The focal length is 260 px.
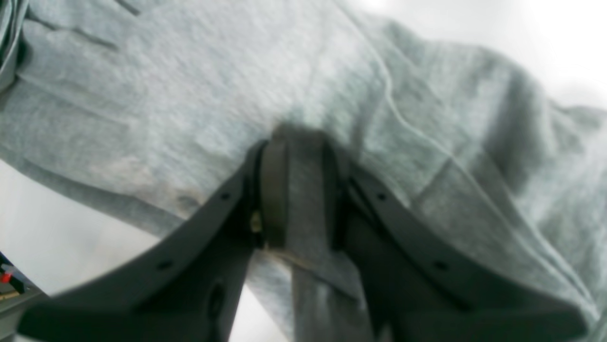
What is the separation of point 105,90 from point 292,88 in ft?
0.355

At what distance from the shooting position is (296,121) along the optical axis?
11.3cm

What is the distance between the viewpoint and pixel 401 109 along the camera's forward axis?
0.105 m

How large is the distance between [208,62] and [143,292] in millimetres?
112

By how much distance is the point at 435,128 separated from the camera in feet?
0.343

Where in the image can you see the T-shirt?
(189, 86)

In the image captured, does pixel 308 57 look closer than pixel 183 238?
No

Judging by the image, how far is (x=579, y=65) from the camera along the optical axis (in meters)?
0.102

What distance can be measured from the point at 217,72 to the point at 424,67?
9.7cm

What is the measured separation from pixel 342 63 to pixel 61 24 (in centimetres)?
16.0

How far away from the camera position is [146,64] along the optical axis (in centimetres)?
13.6

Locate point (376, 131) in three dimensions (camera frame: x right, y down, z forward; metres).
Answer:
(0.029, -0.016, 0.106)

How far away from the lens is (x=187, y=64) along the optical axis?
0.130m

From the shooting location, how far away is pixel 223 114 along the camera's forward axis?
0.120 m

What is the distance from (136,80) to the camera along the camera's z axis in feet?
0.454

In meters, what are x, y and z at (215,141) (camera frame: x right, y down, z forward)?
(-0.042, -0.014, 0.121)

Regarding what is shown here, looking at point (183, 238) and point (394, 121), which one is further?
point (394, 121)
